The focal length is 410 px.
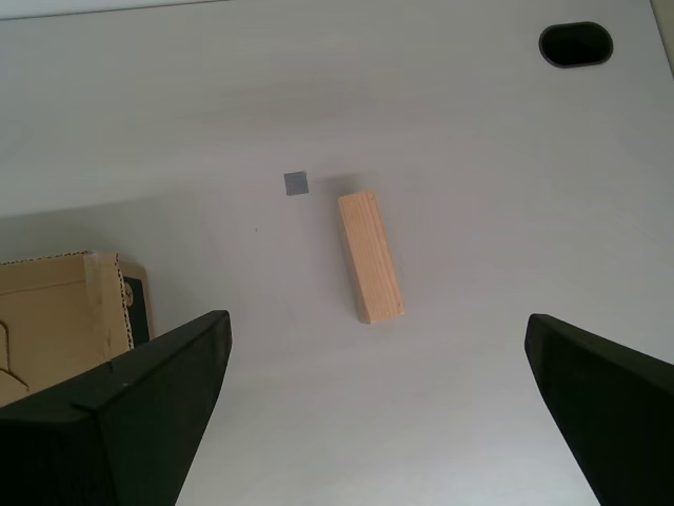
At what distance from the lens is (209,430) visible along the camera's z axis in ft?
1.335

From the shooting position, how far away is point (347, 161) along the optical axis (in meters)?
0.460

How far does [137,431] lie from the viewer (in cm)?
6.7

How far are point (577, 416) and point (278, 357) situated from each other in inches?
14.38

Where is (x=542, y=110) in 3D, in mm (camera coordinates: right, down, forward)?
(241, -176, 492)

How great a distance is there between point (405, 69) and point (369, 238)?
9.18 inches

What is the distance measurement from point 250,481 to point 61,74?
1.563 feet

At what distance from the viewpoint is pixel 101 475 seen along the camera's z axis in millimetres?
59

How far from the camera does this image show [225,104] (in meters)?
0.457

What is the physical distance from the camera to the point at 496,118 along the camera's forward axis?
0.485m

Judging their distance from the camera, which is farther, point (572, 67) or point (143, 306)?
point (572, 67)

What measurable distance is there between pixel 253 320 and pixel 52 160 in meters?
0.273

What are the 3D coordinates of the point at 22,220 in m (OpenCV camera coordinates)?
(-0.330, -0.036, 0.416)

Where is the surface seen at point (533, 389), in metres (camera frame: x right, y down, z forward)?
(0.207, 0.146, 0.446)

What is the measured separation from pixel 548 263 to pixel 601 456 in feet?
1.397

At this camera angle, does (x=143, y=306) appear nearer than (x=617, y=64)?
Yes

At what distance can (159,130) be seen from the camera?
1.460ft

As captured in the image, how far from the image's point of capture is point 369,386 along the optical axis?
0.430 metres

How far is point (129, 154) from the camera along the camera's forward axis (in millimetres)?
438

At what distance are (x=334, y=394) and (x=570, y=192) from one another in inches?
14.03
